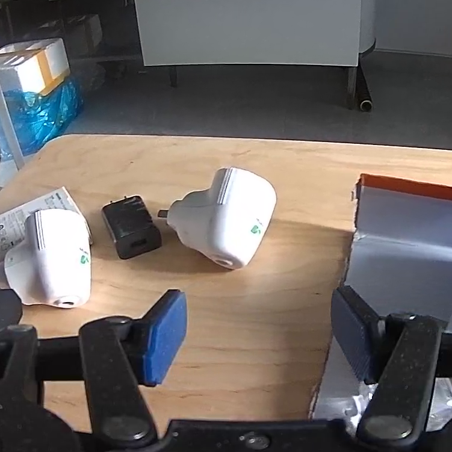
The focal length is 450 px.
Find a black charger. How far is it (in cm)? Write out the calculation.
Location: (132, 230)
Endpoints: (110, 235), (152, 218)
Size in the image = √((152 − 110)² + (235 − 218)²) = 45 px
Actual size ≈ 3.2 cm
Distance from the camera = focal length × actual size / size in the image = 450 × 3.2 / 45 = 32.0 cm
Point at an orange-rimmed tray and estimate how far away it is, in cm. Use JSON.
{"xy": [411, 244], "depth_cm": 30.4}
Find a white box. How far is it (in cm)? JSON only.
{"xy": [14, 226], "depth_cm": 30.3}
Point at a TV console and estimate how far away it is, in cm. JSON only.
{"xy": [248, 21], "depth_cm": 106.5}
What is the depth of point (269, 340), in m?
0.250
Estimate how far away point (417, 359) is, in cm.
7.5
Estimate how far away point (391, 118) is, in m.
1.245
